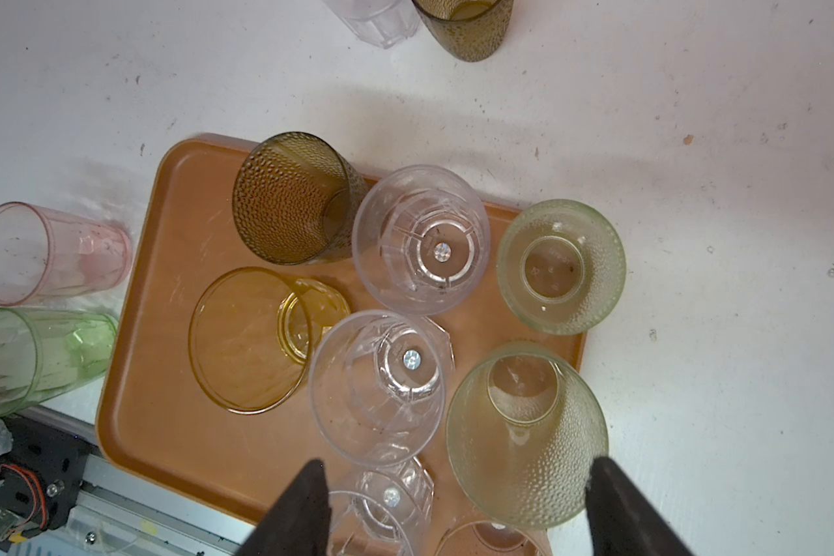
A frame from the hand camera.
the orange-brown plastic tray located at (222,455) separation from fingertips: 349 mm
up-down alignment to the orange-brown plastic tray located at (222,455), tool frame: 229 mm down
